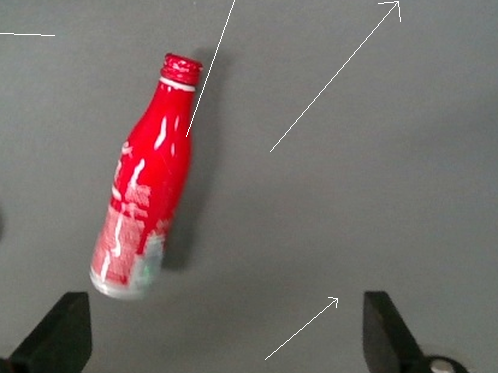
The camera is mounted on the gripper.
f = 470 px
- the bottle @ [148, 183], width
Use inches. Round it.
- 2 inches
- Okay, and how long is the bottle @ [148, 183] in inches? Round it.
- 7 inches
